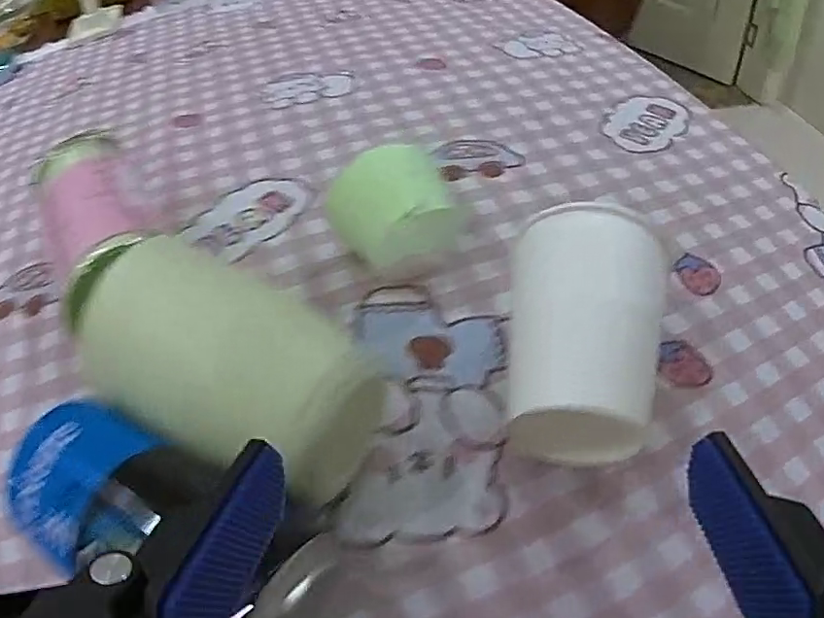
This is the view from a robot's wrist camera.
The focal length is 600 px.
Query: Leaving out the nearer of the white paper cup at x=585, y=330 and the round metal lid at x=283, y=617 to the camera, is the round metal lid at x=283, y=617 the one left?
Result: no
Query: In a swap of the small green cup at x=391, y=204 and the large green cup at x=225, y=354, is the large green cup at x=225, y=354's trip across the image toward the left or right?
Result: right
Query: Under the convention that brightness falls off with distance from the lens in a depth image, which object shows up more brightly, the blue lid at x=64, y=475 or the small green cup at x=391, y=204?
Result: the blue lid
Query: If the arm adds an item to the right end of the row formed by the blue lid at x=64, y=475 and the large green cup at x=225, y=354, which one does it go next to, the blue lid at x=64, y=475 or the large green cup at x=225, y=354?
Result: the large green cup
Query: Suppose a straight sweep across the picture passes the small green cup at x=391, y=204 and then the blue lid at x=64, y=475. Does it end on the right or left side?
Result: left
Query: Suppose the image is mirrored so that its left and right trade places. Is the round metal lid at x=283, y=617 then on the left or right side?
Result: right
